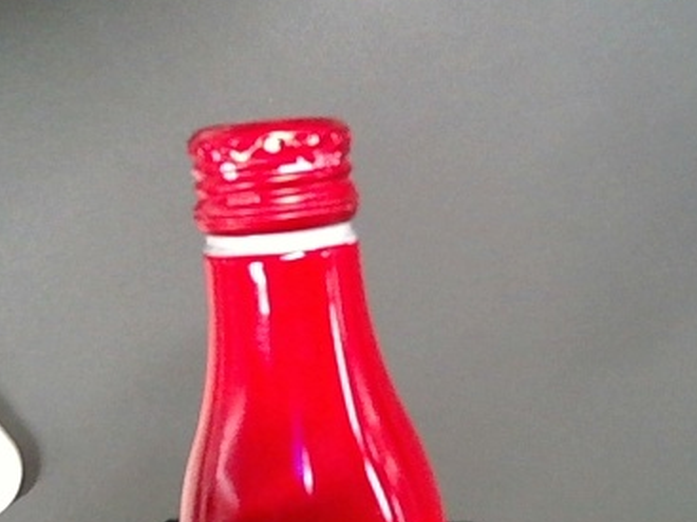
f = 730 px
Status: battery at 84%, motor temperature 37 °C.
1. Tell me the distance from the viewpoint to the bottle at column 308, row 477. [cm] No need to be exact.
11 cm
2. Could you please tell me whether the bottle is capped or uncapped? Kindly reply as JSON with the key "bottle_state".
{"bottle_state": "capped"}
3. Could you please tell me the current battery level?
The battery is at 84%.
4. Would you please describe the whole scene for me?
A shiny red bottle with a red screw cap and a white band around its neck is seen against a plain grey background. The lower part of the bottle is cut off by the bottom of the photo. Part of a white, rounded object shows at the left edge.
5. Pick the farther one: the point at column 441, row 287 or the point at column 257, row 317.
the point at column 441, row 287
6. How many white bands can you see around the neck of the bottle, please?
Just one.
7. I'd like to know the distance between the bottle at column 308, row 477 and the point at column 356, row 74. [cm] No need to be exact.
36 cm
